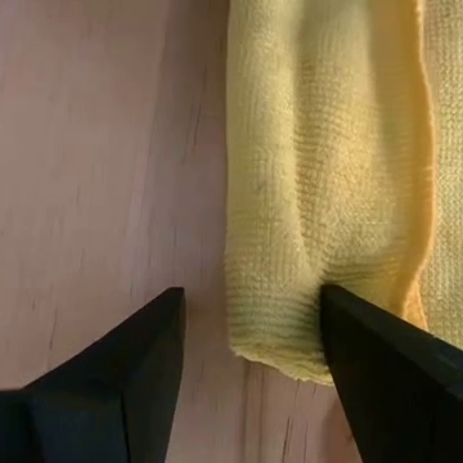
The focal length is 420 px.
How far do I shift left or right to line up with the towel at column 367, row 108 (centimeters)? 3.0 cm right.
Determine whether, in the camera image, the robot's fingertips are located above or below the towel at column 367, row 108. Below.
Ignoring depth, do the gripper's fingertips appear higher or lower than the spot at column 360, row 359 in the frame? Higher.
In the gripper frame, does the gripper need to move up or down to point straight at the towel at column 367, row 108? Up.
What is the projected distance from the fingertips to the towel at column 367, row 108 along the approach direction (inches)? 0.7 in.
